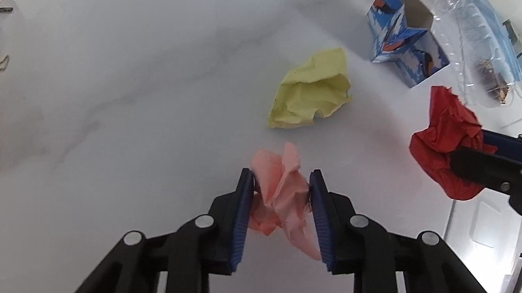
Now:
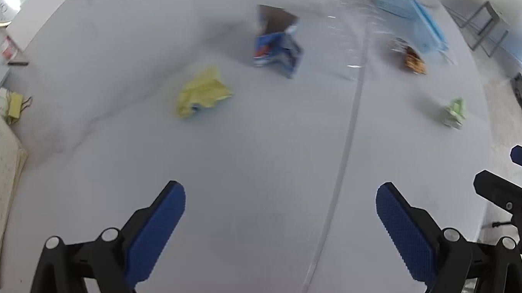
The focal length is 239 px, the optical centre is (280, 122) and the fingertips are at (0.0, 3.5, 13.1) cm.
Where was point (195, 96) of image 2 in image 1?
[299, 93]
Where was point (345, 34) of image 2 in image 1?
[447, 43]
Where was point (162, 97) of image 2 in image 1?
[230, 82]
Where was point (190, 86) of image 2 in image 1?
[299, 78]
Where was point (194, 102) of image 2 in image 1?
[313, 108]
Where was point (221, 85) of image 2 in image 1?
[342, 84]
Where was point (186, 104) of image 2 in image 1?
[289, 105]
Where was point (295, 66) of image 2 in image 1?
[425, 74]
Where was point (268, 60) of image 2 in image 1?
[388, 57]
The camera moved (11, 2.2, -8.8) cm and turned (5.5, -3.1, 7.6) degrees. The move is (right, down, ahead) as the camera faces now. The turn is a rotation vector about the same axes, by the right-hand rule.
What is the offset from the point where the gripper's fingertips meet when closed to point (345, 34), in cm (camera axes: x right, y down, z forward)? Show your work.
Same point in image 1: (447, 43)
Lens distortion: too large to triangulate
Depth by eye ~ 31.1 cm
Right of the camera ~ 9.1 cm
Down from the camera ~ -12.4 cm
From the fingertips = (right, down, depth) - fingertips = (9.1, -12.4, 31.1) - (0.0, 3.5, 13.1) = (9.1, -15.9, 18.0) cm
Would the fingertips close on that exact spot? no
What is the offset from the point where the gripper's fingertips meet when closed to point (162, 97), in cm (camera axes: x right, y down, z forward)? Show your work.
Same point in image 1: (230, 82)
Lens distortion: too large to triangulate
Depth by eye ~ 24.9 cm
Right of the camera ~ -13.6 cm
Down from the camera ~ -2.9 cm
From the fingertips = (right, down, depth) - fingertips = (-13.6, -2.9, 24.9) - (0.0, 3.5, 13.1) = (-13.6, -6.4, 11.8) cm
Would the fingertips close on that exact spot? no
